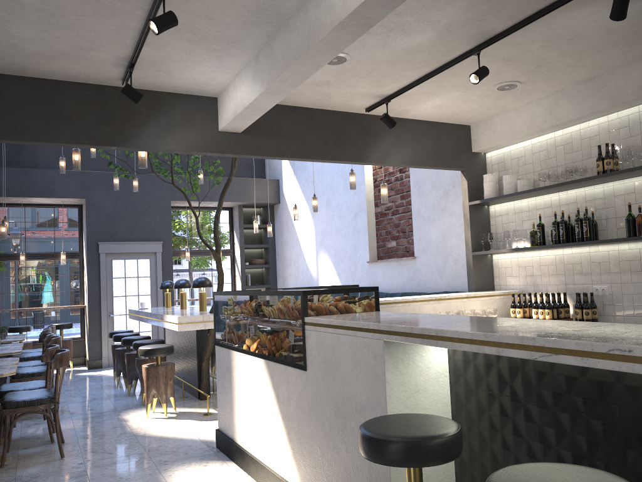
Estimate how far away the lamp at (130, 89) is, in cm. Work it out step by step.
Endpoints: (129, 72), (141, 98)
Physical span ≈ 21.3 cm
Apparent span = √((141 - 129)² + (98 - 72)²) = 29 px
Focal length ≈ 560 px
Depth = focal length · physical span / apparent span = 560 · 21.3 / 29 = 411.3 cm
